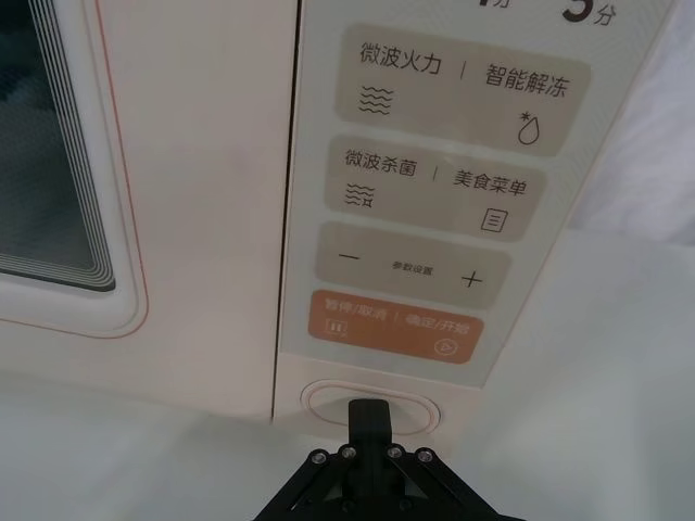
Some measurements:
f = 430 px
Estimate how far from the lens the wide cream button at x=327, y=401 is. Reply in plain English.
The wide cream button at x=327, y=401 is at a depth of 17.5 centimeters.
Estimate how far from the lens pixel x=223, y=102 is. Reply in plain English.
Pixel x=223, y=102 is at a depth of 11.1 centimeters.
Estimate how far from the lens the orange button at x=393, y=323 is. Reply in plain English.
The orange button at x=393, y=323 is at a depth of 14.6 centimeters.
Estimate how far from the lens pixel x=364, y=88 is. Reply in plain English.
Pixel x=364, y=88 is at a depth of 10.4 centimeters.
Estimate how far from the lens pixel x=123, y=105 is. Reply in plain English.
Pixel x=123, y=105 is at a depth of 11.5 centimeters.
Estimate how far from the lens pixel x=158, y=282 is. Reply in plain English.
Pixel x=158, y=282 is at a depth of 15.0 centimeters.
